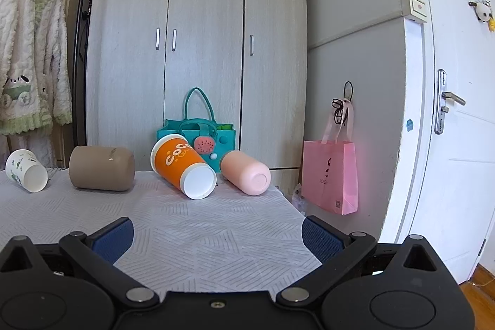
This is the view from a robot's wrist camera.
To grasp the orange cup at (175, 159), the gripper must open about 7 centimetres.
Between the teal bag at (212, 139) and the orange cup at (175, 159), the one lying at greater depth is the teal bag.
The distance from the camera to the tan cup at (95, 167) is 40 centimetres.
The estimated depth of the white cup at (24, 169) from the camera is 36 centimetres.
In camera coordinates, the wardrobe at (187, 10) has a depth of 104 centimetres.
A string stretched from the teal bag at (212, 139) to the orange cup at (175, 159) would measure 54 centimetres.
